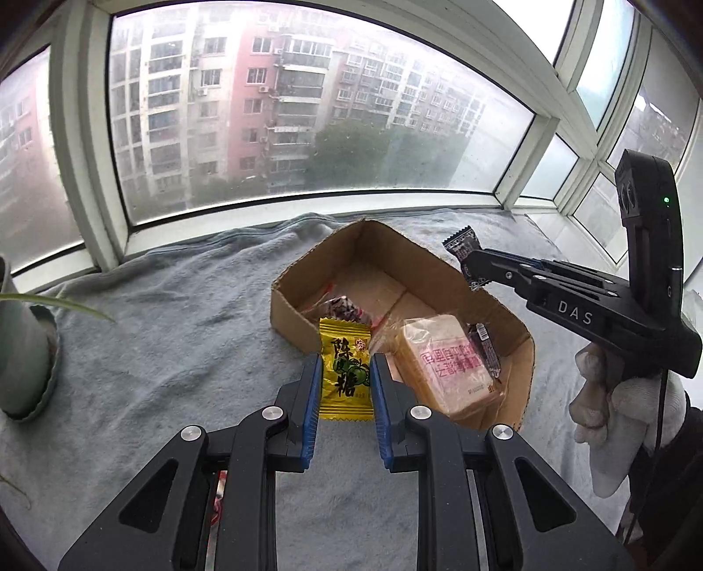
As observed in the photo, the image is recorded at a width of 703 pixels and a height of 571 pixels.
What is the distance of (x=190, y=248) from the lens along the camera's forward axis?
0.295 metres

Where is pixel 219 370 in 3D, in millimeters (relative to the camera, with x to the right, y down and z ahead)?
(-115, 72, 219)

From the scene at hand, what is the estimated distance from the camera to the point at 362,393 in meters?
0.114

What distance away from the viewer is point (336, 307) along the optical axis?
0.253m

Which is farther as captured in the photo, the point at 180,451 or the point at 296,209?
the point at 296,209

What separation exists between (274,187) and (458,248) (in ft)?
0.903

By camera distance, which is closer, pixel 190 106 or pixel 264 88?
pixel 190 106

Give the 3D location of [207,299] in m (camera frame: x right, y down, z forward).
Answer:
(-0.148, 0.009, 0.263)

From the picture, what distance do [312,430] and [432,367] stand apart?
170 millimetres

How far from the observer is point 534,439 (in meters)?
0.235

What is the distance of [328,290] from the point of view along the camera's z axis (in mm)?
307

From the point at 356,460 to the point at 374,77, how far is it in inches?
17.37

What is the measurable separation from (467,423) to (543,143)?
69.0 centimetres

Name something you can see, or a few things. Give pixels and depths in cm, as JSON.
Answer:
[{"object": "yellow candy packet", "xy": [344, 371], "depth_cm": 11.7}, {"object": "open cardboard box", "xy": [289, 323], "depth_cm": 22.6}, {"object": "thin dark bar", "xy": [485, 351], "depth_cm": 25.9}]

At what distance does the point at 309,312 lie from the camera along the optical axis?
276 millimetres

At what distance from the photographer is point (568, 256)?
2.050 ft

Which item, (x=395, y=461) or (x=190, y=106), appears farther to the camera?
(x=190, y=106)

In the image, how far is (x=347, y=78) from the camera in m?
0.269
